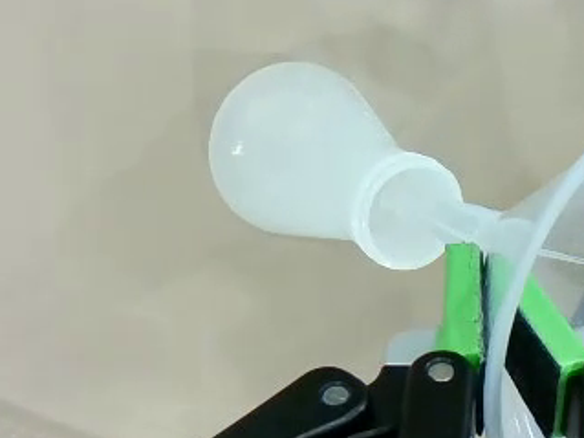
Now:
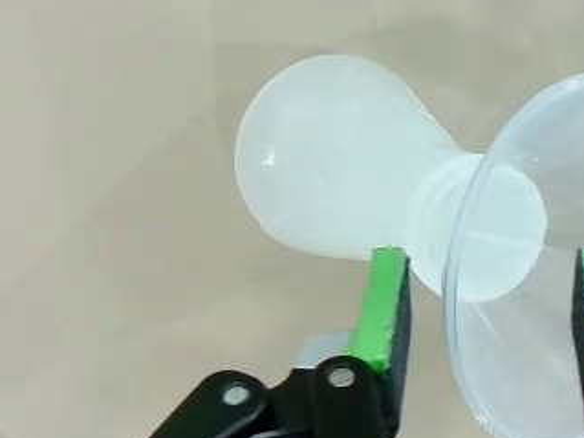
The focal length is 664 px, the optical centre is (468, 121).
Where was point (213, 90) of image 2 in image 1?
[190, 94]
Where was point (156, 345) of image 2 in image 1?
[141, 314]
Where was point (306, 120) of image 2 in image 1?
[269, 118]
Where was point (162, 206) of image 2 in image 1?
[146, 193]
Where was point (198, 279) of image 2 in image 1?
[177, 256]
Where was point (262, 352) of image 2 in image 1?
[232, 320]
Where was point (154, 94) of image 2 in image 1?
[140, 97]
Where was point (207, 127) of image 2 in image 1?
[185, 125]
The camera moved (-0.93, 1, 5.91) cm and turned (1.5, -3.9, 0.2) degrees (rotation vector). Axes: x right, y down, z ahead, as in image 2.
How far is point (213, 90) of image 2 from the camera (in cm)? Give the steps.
In image 1: (190, 94)
Lens distortion: too large to triangulate
Depth ≈ 31.6 cm
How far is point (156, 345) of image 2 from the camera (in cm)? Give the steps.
In image 1: (141, 314)
Lens distortion: too large to triangulate
Depth ≈ 31.3 cm
